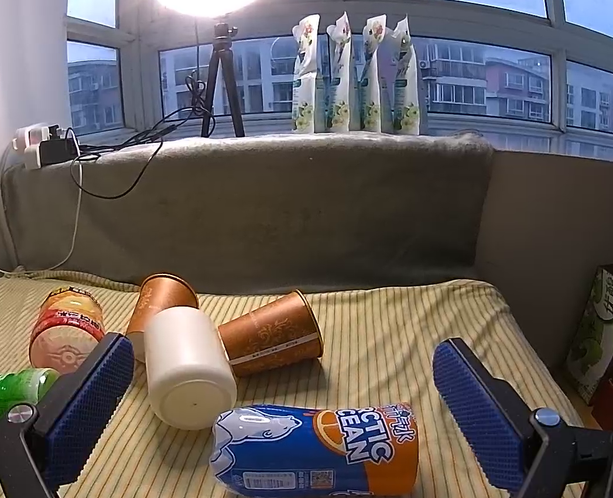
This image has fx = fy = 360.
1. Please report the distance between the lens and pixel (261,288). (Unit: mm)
521 millimeters, roughly.
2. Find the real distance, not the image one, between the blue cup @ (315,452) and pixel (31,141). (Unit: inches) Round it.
25 inches
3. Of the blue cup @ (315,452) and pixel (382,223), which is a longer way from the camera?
Pixel (382,223) is further.
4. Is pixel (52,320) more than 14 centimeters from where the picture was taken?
yes
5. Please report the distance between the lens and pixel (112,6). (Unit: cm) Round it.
92 centimeters, roughly.
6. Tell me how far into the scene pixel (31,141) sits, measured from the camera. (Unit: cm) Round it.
About 48 centimeters.
